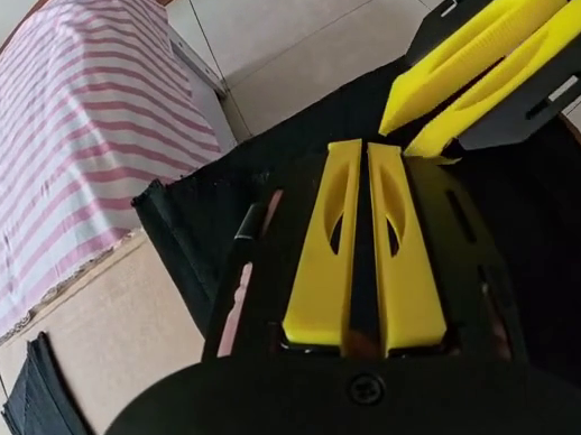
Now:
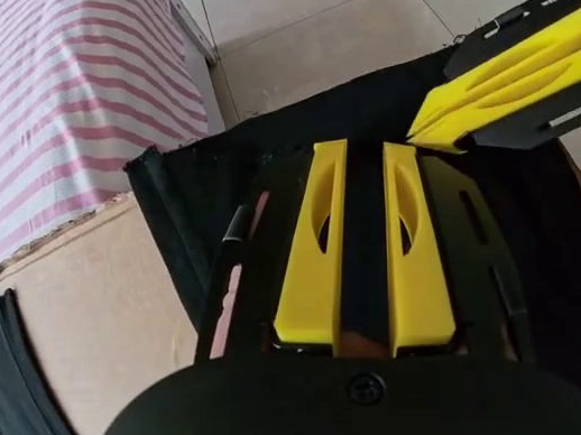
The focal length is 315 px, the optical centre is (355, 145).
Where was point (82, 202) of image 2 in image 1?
[102, 241]
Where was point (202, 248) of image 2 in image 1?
[210, 271]
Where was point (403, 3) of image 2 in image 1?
[400, 8]
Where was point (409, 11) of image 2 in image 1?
[408, 14]
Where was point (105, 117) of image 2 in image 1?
[116, 159]
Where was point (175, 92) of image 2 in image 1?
[184, 127]
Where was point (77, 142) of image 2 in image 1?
[92, 186]
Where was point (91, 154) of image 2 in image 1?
[106, 195]
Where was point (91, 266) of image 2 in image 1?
[113, 301]
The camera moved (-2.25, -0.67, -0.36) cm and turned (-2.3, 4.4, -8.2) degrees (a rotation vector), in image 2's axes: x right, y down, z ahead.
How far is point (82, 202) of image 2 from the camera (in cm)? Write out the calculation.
In image 1: (102, 241)
Lens distortion: too large to triangulate
Depth by eye ≈ 25.4 cm
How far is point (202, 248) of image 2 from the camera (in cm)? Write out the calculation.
In image 1: (210, 271)
Lens distortion: too large to triangulate
Depth by eye ≈ 19.7 cm
